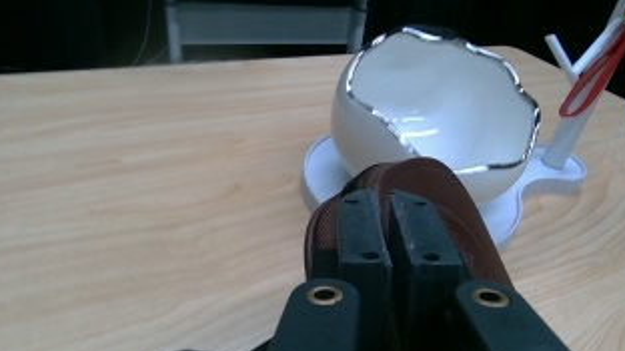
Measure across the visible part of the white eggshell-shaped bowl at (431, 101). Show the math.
Physical size ~ 12.7 cm
Edge pixels: (338, 90), (535, 136)
Size in pixels = sqrt((535 - 338)**2 + (136 - 90)**2) = 202 px
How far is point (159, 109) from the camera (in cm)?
39.6
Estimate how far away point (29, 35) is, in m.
1.459
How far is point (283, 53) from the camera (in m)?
2.007
